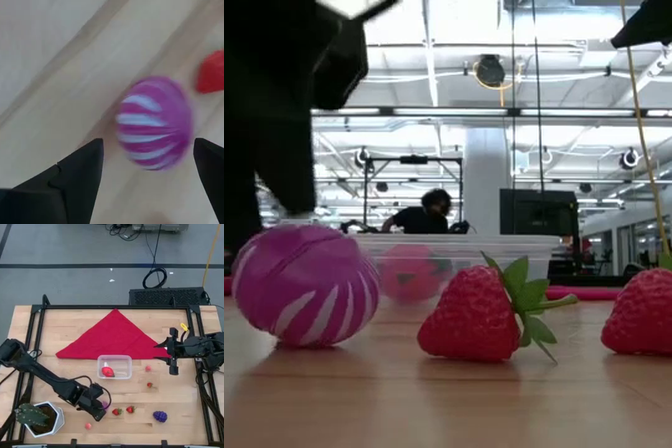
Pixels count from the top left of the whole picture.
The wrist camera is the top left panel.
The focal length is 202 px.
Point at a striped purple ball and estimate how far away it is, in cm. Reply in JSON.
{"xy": [153, 122], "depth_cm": 10.3}
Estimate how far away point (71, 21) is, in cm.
12.4
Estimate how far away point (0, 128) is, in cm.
11.5
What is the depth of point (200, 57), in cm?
16.2
